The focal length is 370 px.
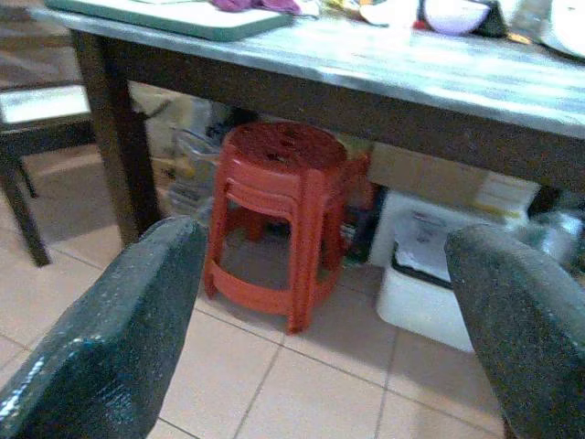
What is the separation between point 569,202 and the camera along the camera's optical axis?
40.50 inches

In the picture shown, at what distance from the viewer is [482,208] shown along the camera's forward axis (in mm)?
1016

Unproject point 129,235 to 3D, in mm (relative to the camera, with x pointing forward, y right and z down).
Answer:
(951, -421, 52)

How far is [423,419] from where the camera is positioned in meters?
0.843

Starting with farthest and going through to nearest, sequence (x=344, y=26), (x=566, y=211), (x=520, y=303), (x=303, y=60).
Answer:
(x=566, y=211) → (x=344, y=26) → (x=303, y=60) → (x=520, y=303)

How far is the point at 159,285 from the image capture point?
2.78 inches

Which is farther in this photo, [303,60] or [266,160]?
[266,160]

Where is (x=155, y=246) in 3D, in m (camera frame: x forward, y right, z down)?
(0.078, -0.029, 0.007)

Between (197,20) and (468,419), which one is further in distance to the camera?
(468,419)

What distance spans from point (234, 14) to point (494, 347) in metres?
0.684

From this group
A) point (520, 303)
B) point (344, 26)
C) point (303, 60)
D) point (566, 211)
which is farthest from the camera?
point (566, 211)

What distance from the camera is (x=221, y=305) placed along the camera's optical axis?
1.045 meters

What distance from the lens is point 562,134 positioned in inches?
17.70

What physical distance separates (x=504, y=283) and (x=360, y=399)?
903mm

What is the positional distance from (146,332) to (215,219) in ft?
2.834

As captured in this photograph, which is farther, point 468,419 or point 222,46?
point 468,419

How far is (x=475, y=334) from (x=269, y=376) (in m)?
0.888

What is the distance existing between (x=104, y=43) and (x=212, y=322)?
0.694m

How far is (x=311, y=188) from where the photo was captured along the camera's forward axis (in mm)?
787

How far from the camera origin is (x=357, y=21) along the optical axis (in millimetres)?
888

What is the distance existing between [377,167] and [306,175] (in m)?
0.339

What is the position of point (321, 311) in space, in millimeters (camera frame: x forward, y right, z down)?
(1062, 81, 275)

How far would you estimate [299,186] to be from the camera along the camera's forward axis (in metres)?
0.781
